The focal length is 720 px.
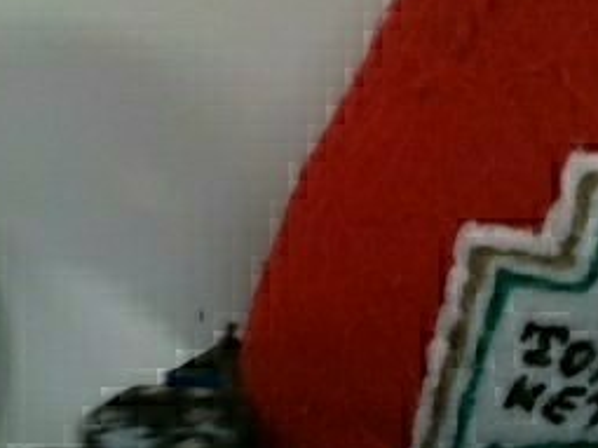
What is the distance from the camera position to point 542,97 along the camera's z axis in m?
0.112

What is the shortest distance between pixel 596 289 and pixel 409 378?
0.032 meters

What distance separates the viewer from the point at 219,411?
0.118m

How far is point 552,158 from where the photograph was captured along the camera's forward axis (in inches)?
4.41

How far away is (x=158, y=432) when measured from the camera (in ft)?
0.359

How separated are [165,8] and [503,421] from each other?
112mm

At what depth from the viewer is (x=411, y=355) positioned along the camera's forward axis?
0.118 m

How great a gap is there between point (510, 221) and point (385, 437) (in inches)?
1.58

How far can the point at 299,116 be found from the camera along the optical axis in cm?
16.9

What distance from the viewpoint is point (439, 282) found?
116mm

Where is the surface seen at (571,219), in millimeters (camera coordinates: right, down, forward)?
(41, -1, 111)

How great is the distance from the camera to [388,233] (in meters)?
0.118

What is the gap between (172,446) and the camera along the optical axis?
0.341ft

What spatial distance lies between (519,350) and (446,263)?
0.018 metres

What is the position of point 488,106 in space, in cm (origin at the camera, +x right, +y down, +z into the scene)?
(2.9, -1.8, 11.5)

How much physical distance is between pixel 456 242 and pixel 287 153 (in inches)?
2.54

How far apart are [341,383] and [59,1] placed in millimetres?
108

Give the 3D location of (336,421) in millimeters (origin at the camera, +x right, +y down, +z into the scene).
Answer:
(6, 32, 120)
